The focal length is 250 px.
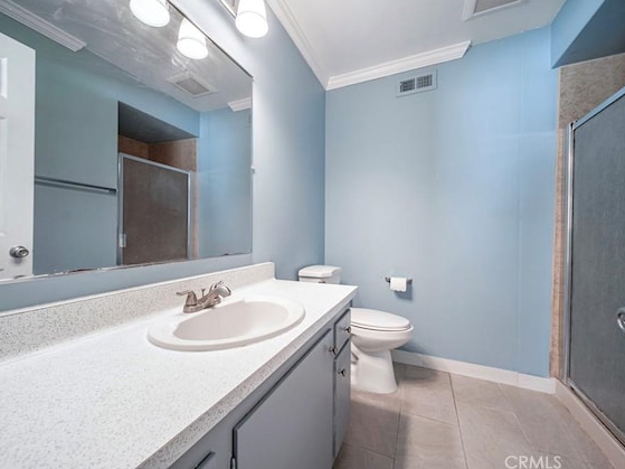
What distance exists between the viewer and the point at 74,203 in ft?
2.24

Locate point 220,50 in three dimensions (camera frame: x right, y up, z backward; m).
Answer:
(-0.41, 0.83, -1.14)

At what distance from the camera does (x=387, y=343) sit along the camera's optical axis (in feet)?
5.04

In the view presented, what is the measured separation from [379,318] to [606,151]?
1.47m

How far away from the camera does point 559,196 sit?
1.63 m

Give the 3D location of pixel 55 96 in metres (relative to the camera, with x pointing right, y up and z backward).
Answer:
(-0.66, 0.35, -0.64)

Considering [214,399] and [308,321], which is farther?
[308,321]

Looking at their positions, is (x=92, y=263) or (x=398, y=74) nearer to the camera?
(x=92, y=263)

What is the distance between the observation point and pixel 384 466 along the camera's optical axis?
3.73 feet

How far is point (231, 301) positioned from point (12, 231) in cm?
62

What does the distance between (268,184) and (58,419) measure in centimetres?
126

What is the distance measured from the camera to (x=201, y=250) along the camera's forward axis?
42.6 inches

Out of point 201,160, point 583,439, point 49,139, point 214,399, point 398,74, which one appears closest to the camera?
point 214,399

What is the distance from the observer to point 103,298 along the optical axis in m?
0.69

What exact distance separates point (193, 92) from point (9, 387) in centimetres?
106

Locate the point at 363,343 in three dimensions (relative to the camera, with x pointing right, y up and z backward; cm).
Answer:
(32, -67, -159)

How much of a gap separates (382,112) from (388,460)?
87.0 inches

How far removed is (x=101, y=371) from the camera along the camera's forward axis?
492mm

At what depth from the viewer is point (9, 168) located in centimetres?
56

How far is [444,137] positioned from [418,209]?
555 millimetres

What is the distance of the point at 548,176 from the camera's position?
5.42 ft

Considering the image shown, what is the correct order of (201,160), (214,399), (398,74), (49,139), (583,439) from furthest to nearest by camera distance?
(398,74)
(583,439)
(201,160)
(49,139)
(214,399)

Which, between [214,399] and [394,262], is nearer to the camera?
[214,399]
